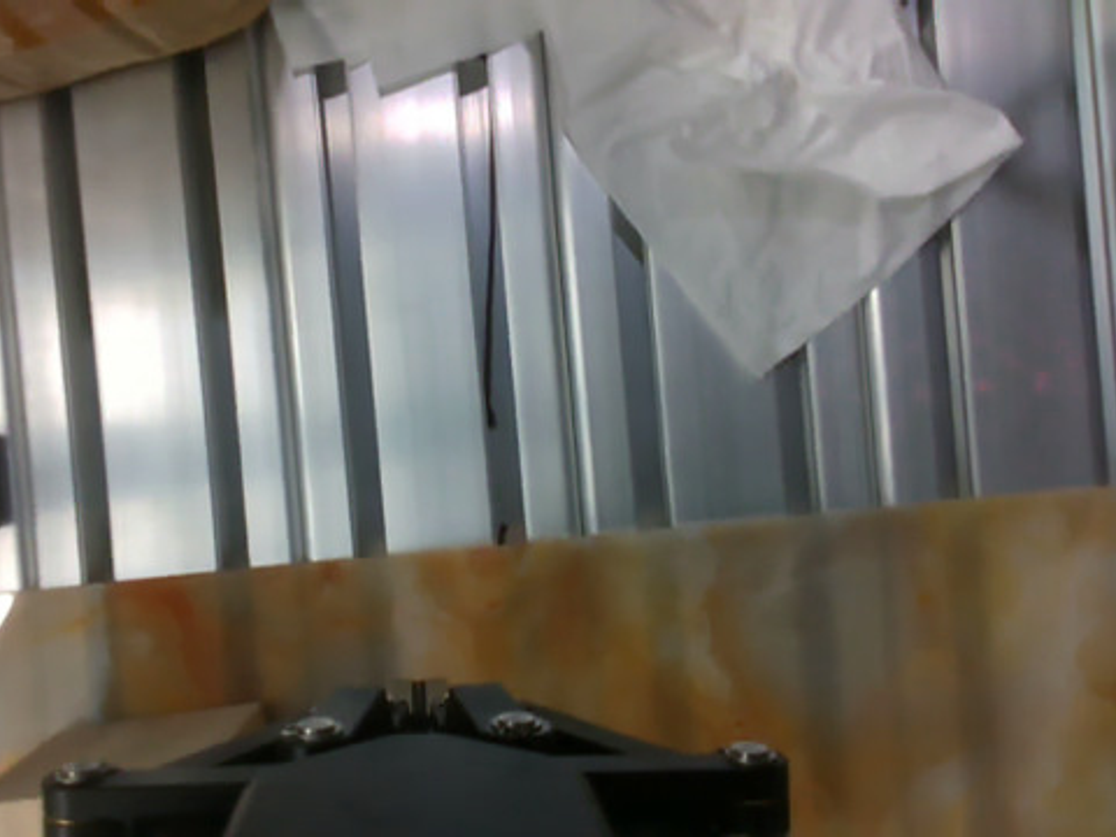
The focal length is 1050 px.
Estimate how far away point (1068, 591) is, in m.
0.278
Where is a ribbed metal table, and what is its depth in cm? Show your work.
Pixel: (380, 303)
Opposite edges: (414, 88), (459, 544)
Size in pixels = √((459 - 414)² + (544 - 88)²) = 458 px
True size ≈ 12.8 cm
Depth = focal length · true size / size in pixels = 1050 · 12.8 / 458 = 29.3 cm
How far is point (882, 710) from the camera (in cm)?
28.3
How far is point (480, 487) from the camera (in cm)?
29.4
